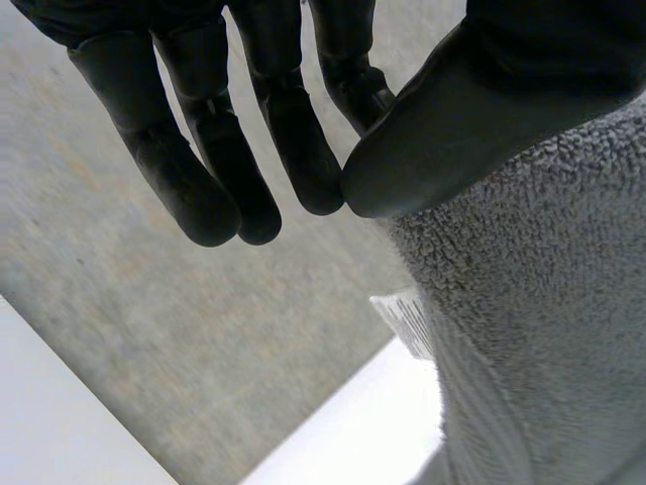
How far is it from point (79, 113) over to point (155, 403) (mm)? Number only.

506

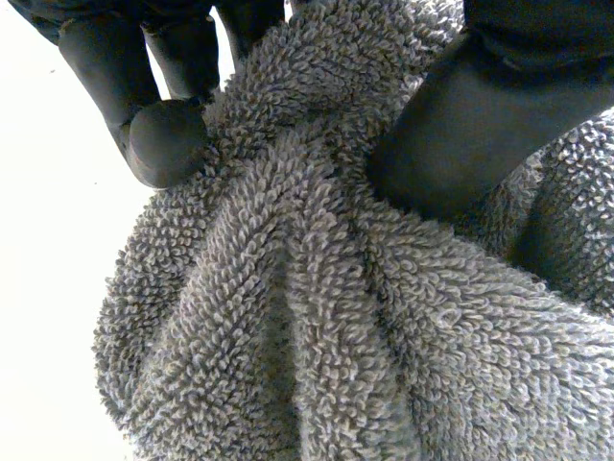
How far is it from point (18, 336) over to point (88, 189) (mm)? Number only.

241

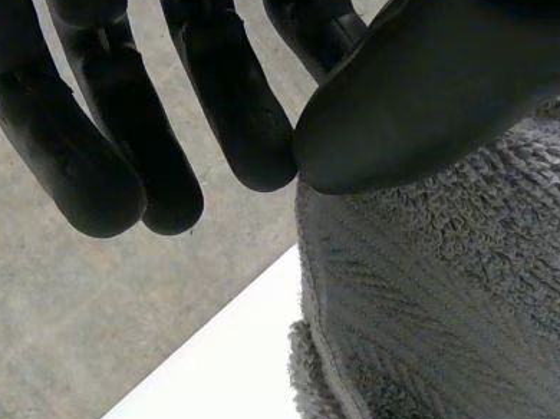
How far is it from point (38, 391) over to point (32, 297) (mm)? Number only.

115

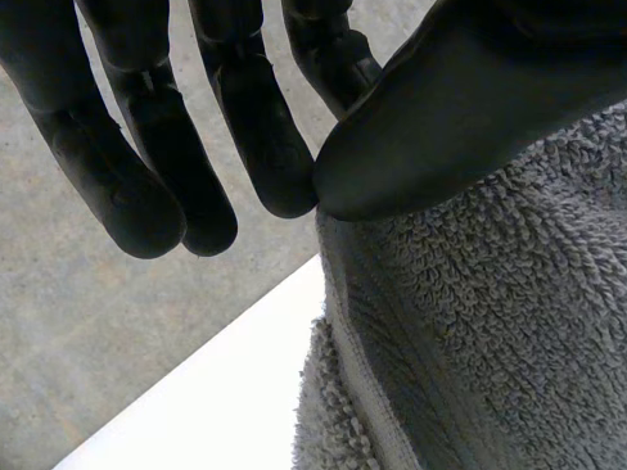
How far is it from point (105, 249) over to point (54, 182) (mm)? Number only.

100

